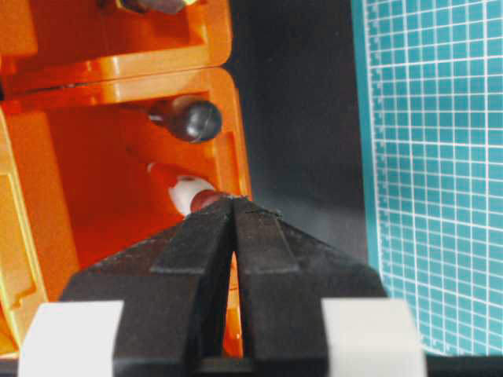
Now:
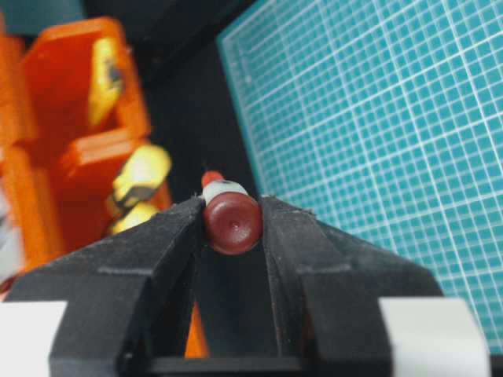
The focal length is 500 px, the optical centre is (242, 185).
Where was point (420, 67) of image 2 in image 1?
out of view
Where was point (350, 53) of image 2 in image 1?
out of view
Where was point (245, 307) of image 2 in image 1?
[292, 137]
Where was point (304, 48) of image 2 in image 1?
out of view
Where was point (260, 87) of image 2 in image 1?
out of view
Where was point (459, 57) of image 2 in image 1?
out of view
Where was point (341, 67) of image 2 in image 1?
out of view
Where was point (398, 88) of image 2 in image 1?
out of view
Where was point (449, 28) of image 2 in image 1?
out of view
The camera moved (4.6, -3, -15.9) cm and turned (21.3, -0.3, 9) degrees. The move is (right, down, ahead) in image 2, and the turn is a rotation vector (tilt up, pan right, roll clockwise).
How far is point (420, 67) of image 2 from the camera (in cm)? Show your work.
Match in image 1: out of view, so can't triangulate
Depth by eye ≈ 37.3 cm
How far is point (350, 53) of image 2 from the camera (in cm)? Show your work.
Match in image 1: out of view, so can't triangulate
Depth by eye ≈ 42.0 cm
